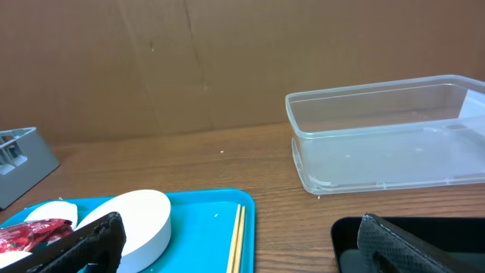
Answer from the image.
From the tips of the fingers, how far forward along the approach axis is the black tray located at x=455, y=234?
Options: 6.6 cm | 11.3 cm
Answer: 11.3 cm
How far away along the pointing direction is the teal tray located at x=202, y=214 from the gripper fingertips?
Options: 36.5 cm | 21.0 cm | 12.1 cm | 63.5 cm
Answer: 21.0 cm
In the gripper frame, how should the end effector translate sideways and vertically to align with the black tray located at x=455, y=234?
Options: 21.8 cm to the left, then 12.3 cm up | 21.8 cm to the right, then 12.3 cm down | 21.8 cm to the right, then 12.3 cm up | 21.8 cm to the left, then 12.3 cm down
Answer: 21.8 cm to the right, then 12.3 cm down
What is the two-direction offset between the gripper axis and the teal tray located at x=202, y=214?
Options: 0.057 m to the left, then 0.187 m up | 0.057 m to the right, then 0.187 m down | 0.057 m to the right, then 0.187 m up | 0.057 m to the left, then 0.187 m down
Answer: 0.057 m to the left, then 0.187 m down
